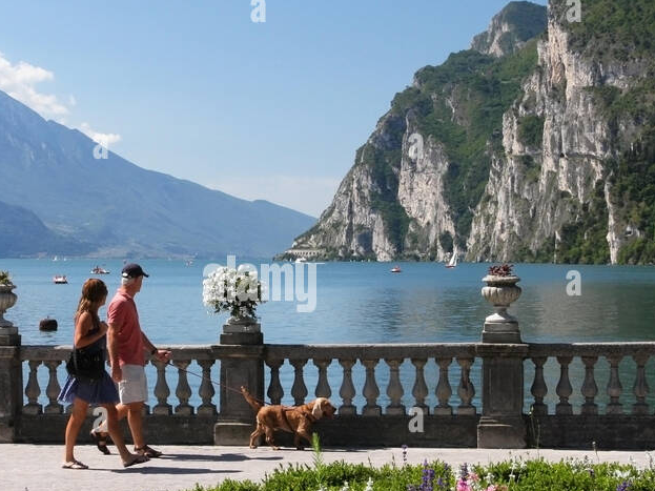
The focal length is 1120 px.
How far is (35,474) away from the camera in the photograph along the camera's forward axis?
1143 cm

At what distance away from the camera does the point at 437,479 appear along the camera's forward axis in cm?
869

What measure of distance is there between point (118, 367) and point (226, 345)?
1.98 meters

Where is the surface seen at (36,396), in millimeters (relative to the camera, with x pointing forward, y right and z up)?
(14049, -3743, -1940)

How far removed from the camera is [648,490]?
848cm

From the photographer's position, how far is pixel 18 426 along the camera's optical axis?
551 inches

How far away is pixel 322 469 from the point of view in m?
9.34

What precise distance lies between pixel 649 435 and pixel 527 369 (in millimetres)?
26541

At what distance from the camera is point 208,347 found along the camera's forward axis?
13839 millimetres

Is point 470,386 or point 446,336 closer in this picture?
point 470,386

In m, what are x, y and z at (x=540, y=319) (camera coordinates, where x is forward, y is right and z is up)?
(79.01, 14.91, -5.20)

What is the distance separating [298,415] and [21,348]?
3.70 meters

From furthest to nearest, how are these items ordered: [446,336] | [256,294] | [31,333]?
[31,333]
[446,336]
[256,294]

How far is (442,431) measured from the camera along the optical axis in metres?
13.8

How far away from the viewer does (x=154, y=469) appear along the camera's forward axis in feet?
38.9

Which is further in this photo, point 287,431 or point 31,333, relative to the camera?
point 31,333

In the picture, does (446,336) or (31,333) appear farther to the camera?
(31,333)

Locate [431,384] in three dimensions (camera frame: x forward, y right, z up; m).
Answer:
(37.31, 3.47, -4.65)

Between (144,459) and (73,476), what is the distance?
46.4 inches

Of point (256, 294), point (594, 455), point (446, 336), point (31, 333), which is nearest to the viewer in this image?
point (594, 455)

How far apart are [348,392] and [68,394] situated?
3.64 meters

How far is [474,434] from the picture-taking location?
1381cm

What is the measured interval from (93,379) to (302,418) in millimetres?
2637
